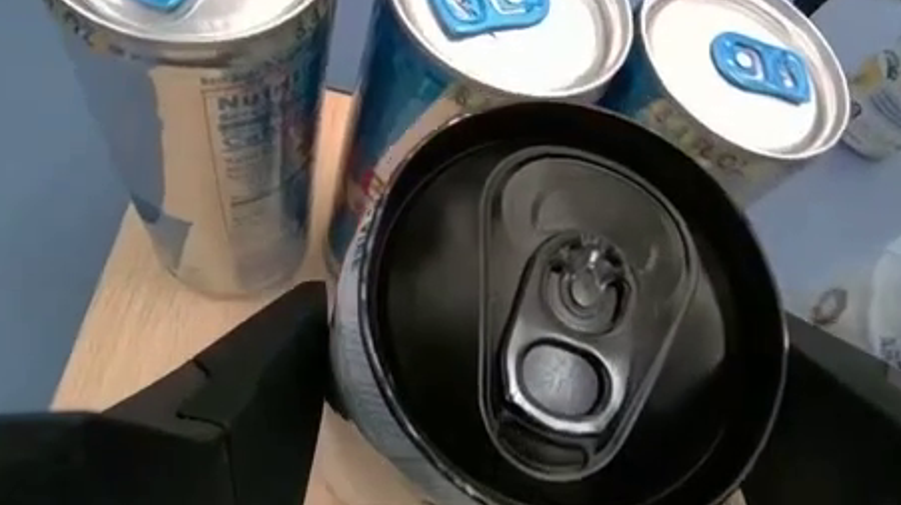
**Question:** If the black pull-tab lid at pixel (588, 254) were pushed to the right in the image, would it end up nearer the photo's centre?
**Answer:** no

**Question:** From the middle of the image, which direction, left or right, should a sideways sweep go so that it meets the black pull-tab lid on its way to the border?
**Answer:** right

